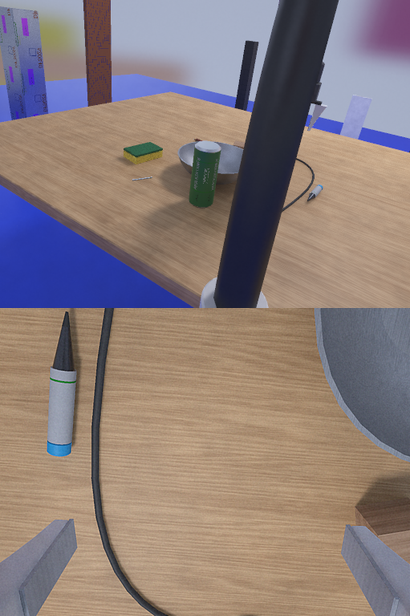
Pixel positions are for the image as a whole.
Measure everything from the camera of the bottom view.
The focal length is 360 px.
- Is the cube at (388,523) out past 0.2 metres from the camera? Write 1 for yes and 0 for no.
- 1
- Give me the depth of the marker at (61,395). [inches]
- That's 9.2 inches.
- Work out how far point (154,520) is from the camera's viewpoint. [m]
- 0.285 metres.
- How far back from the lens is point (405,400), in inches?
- It's 9.2 inches away.
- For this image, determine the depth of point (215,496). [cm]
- About 27.7 centimetres.
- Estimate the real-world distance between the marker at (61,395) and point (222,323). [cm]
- Around 11.4 centimetres.
